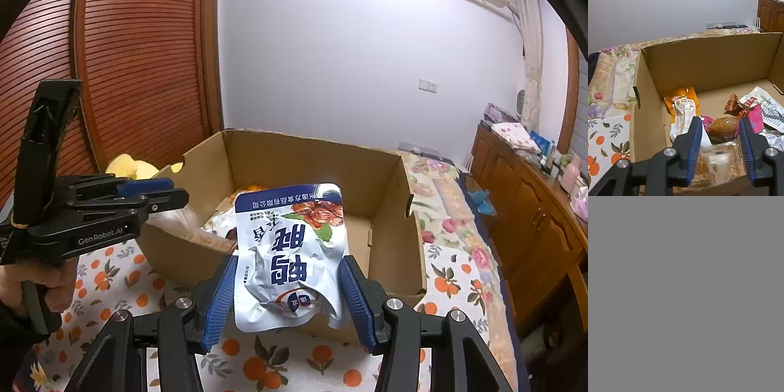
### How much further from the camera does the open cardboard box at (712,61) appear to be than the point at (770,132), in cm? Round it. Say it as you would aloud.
seven centimetres

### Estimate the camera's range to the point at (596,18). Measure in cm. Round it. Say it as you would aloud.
one hundred sixty centimetres

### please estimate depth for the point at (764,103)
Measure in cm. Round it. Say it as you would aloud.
thirty centimetres

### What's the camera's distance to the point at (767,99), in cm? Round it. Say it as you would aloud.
thirty centimetres

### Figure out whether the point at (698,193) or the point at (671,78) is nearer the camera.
the point at (698,193)

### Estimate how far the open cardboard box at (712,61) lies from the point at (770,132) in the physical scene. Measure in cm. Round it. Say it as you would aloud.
eighteen centimetres

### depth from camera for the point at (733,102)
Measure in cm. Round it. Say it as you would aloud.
twenty-nine centimetres

